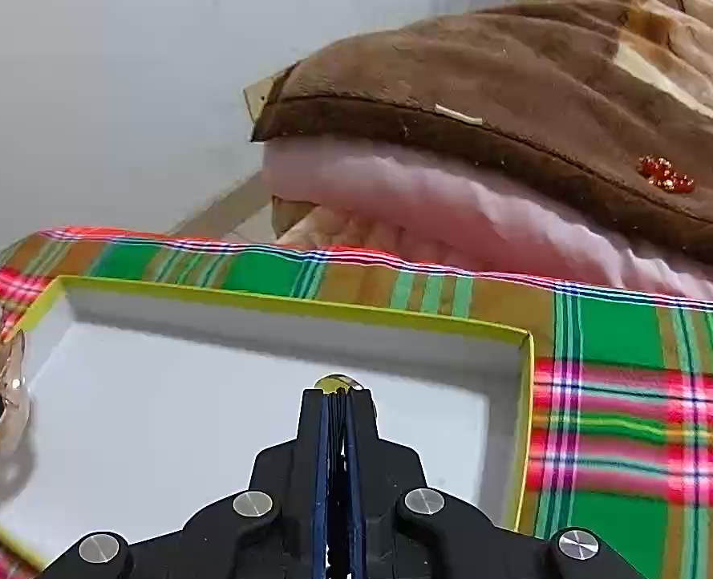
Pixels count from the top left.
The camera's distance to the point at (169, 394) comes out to 24 centimetres.
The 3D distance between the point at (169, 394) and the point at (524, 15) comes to 57 centimetres.
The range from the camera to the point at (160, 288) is 25 centimetres.
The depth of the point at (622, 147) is 37 centimetres.
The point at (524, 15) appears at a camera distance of 52 centimetres.
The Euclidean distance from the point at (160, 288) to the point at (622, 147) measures 38 centimetres.
